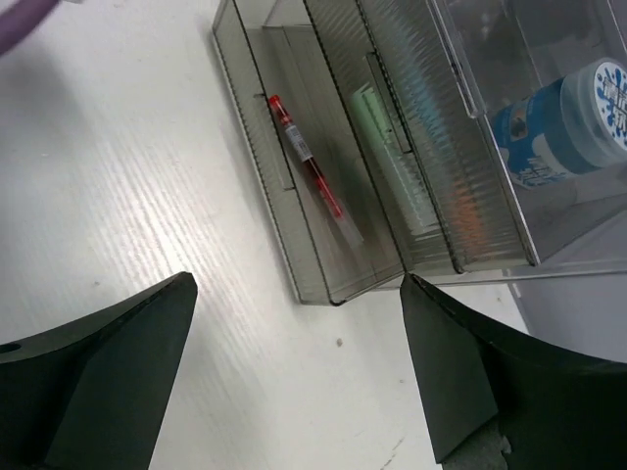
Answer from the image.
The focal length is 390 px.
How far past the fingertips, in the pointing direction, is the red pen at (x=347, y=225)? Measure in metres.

Approximately 0.142 metres.

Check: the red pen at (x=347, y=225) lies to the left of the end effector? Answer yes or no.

no

